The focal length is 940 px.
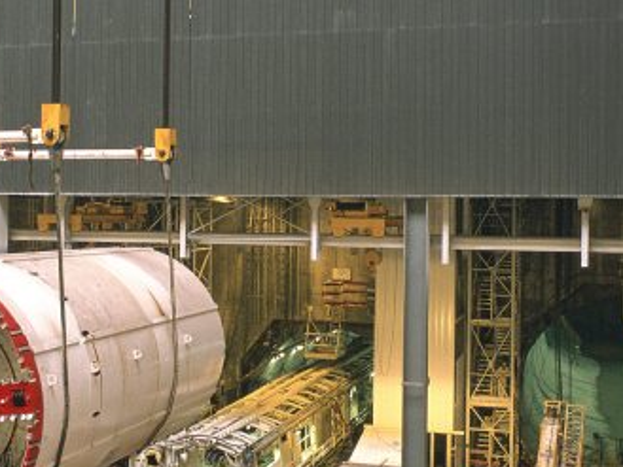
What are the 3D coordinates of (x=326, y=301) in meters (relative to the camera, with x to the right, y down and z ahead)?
(0.43, 2.04, 28.66)

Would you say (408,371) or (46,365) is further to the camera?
(408,371)

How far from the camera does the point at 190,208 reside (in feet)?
65.8

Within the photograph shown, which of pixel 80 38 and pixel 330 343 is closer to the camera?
pixel 80 38

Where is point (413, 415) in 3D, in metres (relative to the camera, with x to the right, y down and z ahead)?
(1.85, 3.33, 17.76)

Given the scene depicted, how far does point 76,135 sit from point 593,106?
32.9ft

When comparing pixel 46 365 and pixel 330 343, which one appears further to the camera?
pixel 330 343

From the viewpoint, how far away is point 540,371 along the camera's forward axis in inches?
1369

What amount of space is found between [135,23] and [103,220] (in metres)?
5.18

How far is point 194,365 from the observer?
41.9ft

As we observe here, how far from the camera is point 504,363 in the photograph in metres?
24.2

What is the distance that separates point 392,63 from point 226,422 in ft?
28.6

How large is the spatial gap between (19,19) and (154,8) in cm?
309

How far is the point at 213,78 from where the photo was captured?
60.6 feet

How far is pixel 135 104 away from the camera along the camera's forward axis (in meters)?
18.8

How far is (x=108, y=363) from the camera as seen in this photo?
34.7ft

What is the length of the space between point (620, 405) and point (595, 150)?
70.4 feet

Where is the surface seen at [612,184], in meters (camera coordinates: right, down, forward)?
(5.18, -0.86, 16.95)

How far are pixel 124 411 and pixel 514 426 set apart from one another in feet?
44.9

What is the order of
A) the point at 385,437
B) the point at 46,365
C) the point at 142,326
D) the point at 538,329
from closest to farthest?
the point at 46,365
the point at 142,326
the point at 385,437
the point at 538,329

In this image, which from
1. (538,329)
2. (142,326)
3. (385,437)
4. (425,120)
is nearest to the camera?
(142,326)

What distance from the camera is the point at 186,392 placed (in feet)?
41.6

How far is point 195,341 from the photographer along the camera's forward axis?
12.9 m
